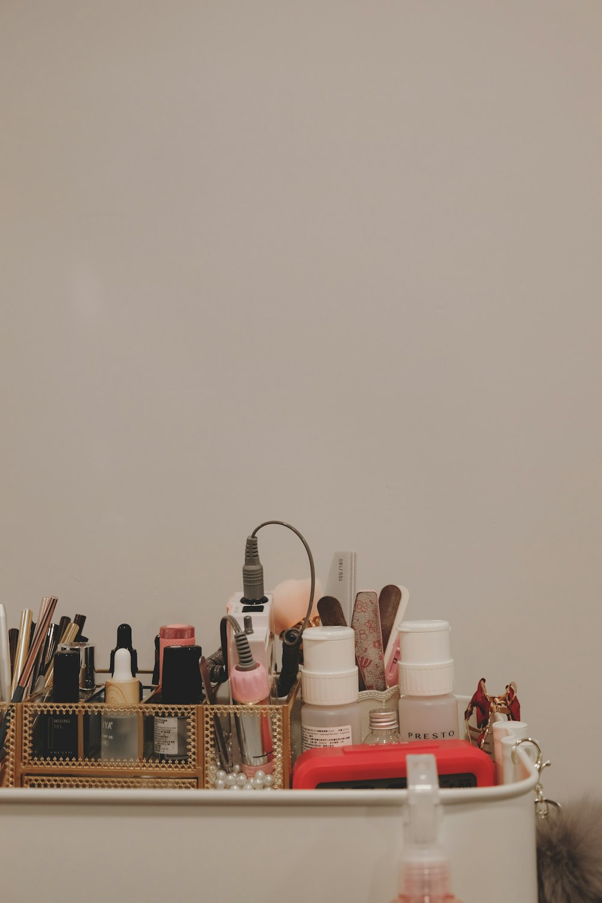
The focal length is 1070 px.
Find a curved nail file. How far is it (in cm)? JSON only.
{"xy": [369, 639], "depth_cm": 98.3}
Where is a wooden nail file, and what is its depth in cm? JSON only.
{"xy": [390, 626], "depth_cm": 102.0}
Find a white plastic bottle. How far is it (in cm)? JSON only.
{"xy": [329, 688], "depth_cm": 90.5}
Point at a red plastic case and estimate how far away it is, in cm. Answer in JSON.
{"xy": [392, 765], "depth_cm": 85.5}
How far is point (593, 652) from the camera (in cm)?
116.5
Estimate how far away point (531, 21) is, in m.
1.233
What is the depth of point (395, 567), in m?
1.181
